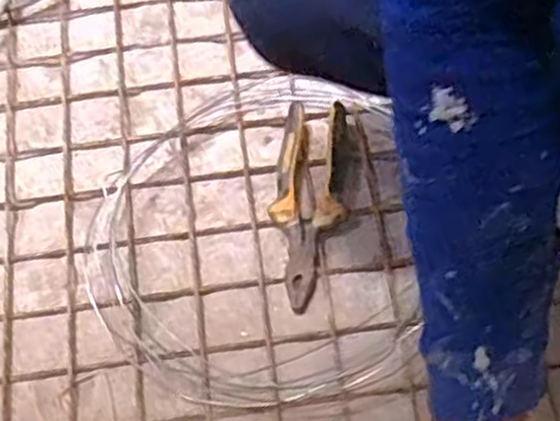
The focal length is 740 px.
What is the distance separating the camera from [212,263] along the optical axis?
25.76 inches

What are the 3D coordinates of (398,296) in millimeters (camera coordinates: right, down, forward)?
(103, 75, 631)

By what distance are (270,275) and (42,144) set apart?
263 mm

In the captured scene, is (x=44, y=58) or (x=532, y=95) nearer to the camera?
(x=532, y=95)

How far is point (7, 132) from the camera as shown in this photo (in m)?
0.735

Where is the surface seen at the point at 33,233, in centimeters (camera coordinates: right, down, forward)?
(-22.3, 2.3, 68.3)

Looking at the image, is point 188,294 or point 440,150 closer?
point 440,150

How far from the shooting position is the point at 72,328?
637 millimetres

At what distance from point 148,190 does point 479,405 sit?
16.59 inches

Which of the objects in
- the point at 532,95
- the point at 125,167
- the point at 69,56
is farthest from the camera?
the point at 69,56

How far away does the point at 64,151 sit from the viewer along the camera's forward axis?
71.5cm

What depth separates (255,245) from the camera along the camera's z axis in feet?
2.165

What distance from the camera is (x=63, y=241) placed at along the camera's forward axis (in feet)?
2.221

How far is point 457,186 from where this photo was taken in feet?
1.128

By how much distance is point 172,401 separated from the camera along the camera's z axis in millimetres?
600

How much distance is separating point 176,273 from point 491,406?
36.3 cm

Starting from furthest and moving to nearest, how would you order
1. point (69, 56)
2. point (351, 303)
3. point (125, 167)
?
point (69, 56)
point (125, 167)
point (351, 303)

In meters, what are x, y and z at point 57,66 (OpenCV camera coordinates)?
(-0.223, -0.143, 0.766)

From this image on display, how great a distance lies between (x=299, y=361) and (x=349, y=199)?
0.529 ft

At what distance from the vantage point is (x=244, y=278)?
647mm

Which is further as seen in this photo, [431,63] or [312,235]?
[312,235]

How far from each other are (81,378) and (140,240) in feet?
0.428

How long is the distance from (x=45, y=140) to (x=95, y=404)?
0.269 metres
